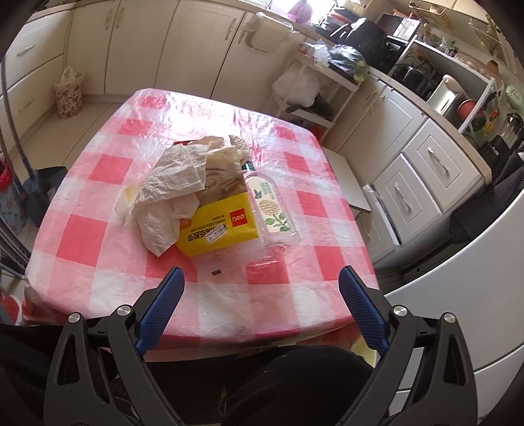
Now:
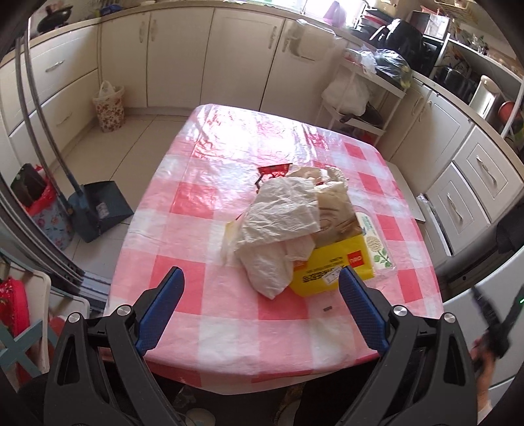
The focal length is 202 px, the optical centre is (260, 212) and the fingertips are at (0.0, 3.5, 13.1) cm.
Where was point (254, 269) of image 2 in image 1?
[144, 226]
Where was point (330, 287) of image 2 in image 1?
[212, 247]
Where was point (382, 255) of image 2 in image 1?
[278, 219]
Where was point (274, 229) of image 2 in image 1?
[163, 188]
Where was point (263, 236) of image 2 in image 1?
[153, 195]
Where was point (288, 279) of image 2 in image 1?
[174, 237]
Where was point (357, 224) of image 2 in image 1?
[242, 183]
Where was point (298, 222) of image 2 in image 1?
[184, 181]
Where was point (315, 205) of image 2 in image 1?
[203, 165]
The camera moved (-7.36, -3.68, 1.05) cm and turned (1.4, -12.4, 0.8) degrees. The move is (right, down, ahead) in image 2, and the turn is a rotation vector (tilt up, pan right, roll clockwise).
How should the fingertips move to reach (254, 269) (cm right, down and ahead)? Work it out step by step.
Same point in image 1: (144, 226)
Lens distortion: too large to triangulate
Depth by eye ~ 20.1 cm
Right of the camera = (x - centre x) * depth / focal length = (254 - 260) * 20.1 / 202 = -0.6 cm
Down from the camera = (y - centre y) * depth / focal length = (269 - 212) * 20.1 / 202 = 5.7 cm
Offset = (right, down, depth) - fingertips = (-0.6, 5.7, 20.1) - (0.0, 3.5, 13.1) = (-0.6, 2.2, 7.0) cm
Is that point where the fingertips would close? no
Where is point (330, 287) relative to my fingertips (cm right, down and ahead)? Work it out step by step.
Same point in image 1: (212, 247)
Lens distortion: too large to triangulate
Depth by eye ~ 18.3 cm
Right of the camera ~ 7.0 cm
Down from the camera ~ 7.5 cm
Offset = (right, down, depth) - fingertips = (7.0, 7.5, 18.3) - (0.0, 3.5, 13.1) = (7.0, 4.0, 5.2) cm
Is that point where the fingertips would close? no
